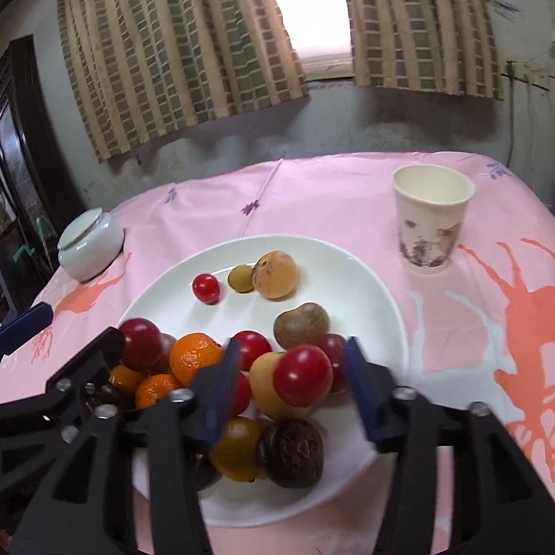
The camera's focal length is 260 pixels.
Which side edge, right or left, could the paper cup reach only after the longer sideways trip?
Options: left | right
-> left
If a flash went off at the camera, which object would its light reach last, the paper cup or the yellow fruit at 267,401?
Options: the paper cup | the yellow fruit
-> the paper cup
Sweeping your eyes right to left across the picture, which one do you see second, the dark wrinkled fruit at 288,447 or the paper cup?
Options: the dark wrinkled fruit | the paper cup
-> the dark wrinkled fruit
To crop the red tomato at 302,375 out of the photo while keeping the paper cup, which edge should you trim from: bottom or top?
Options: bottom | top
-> bottom
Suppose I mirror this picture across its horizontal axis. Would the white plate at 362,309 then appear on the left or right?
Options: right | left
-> right
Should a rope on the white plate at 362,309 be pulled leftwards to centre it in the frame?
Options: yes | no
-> yes
